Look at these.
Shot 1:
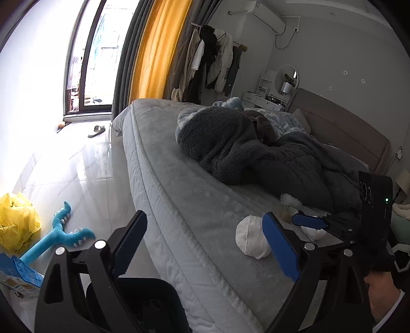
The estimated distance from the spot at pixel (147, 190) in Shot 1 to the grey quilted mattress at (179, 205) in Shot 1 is 137 mm.
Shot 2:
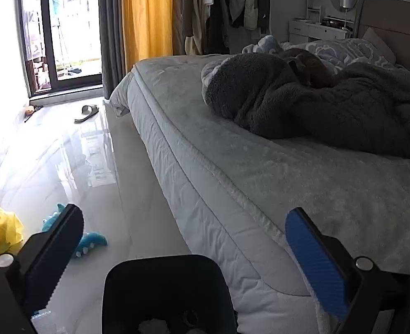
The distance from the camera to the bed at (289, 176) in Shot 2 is 434 mm.
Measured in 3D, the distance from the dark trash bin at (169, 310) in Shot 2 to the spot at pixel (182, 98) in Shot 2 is 608 mm.
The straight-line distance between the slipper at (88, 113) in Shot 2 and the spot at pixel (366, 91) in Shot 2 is 1744 mm.
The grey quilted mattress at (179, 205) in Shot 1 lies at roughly 312 mm from the camera.
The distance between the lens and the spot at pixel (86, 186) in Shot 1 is 771 mm.
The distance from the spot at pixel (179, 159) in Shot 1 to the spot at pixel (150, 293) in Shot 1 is 363 mm.
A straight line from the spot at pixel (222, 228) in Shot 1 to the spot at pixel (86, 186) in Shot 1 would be 909 mm long.
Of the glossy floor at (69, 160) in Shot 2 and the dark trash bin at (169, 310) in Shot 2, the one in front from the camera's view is the dark trash bin.
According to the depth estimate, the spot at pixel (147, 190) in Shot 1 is 402 mm from the camera.
